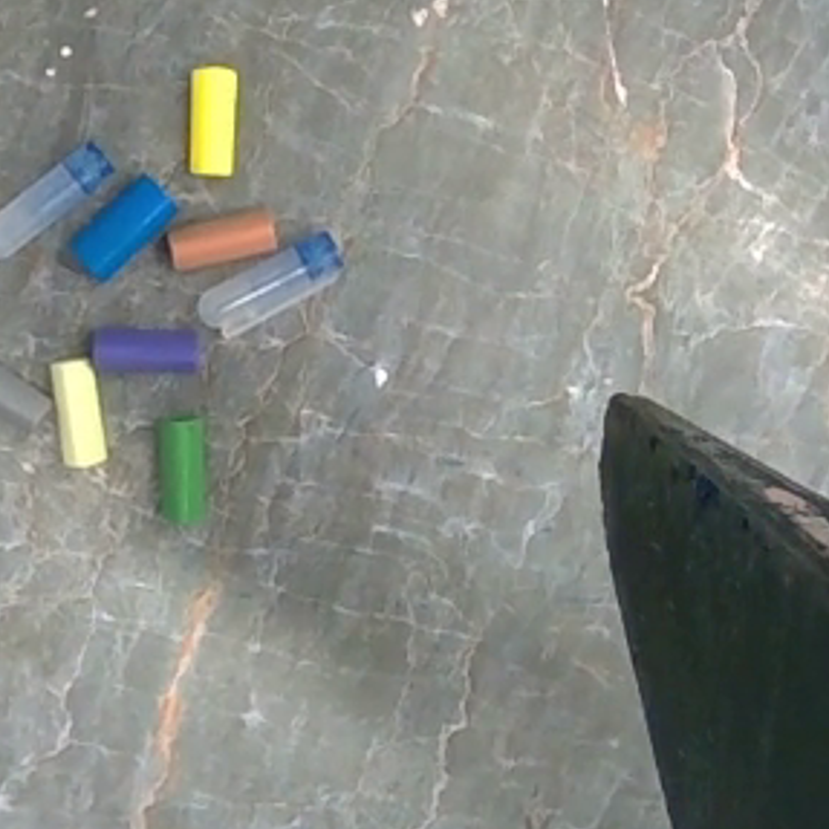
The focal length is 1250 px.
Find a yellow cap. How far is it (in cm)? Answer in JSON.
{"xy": [215, 79], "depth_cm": 35.9}
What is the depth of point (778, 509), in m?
0.10
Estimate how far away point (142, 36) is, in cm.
36.4
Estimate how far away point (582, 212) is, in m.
0.37
